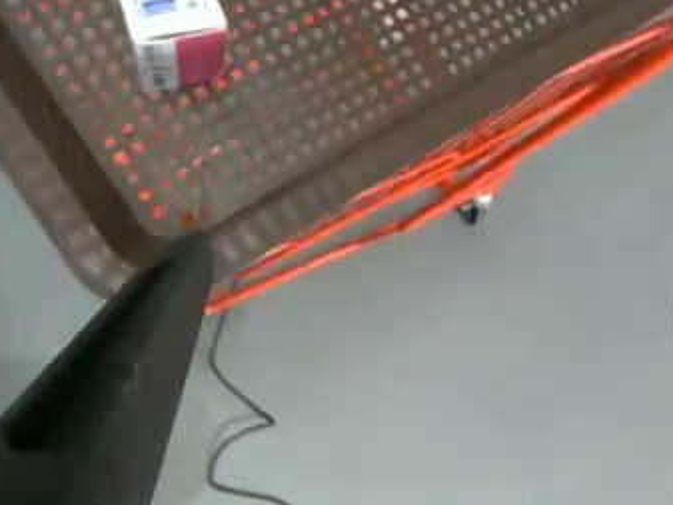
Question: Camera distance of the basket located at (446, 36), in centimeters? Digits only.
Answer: 40.4

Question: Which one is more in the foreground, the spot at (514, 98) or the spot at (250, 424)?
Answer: spot at (514, 98)

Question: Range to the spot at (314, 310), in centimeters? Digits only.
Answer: 113.2

